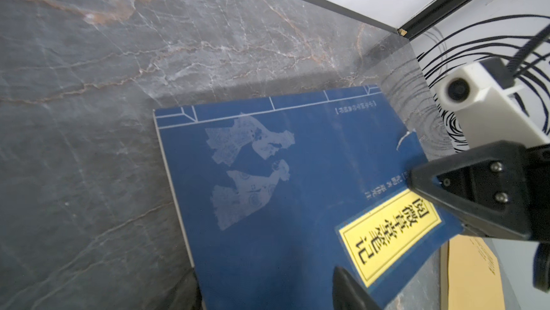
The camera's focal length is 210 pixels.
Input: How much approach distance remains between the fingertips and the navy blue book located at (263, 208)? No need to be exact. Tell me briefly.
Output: 1 in or so.
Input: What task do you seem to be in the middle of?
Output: A book on a grey marbled surface seems to be being handled or moved.
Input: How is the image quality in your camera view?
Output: Fairly soft, with blurry dark shapes at the bottom edge
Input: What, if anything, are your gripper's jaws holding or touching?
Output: Apparently the blue book
